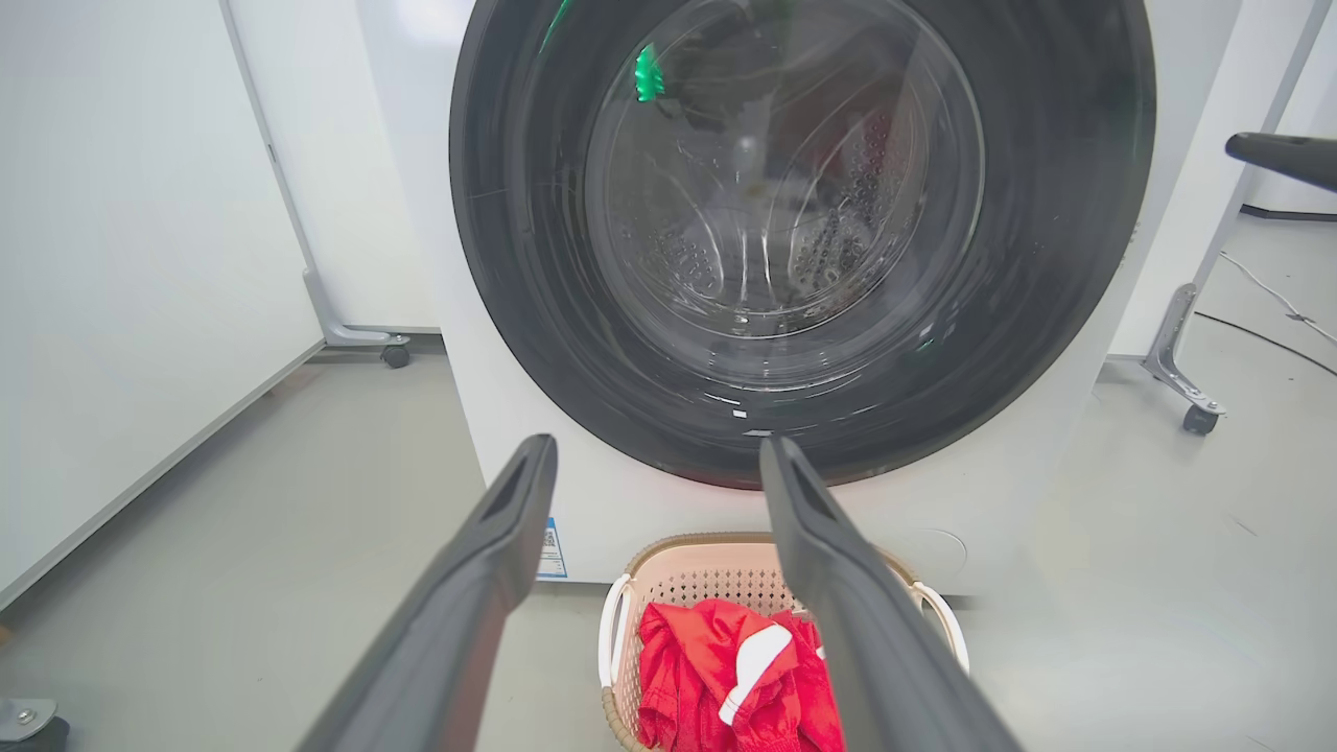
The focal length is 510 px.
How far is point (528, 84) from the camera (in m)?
0.328
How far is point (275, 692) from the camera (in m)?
0.519
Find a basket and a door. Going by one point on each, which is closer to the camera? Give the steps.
Basket: at (680, 584), depth ≈ 52.5 cm
Door: at (523, 261), depth ≈ 38.2 cm
Comparison: 38.2 < 52.5
Closer: door
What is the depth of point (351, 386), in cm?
108.3
